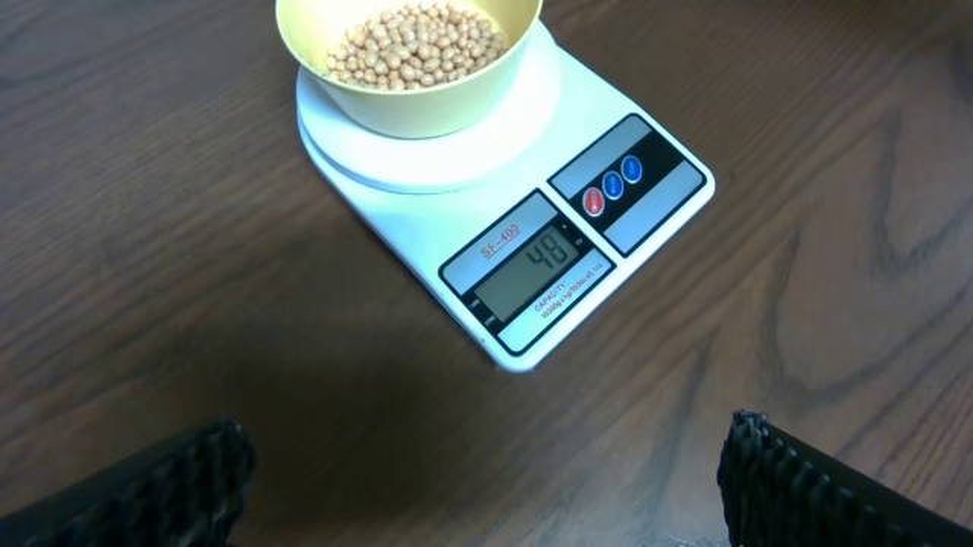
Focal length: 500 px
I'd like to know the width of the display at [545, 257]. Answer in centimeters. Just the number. 2.1
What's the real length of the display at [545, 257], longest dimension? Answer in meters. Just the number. 0.051
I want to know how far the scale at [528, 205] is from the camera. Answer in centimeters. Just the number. 24.4
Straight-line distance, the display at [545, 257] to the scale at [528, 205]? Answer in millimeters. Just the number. 28
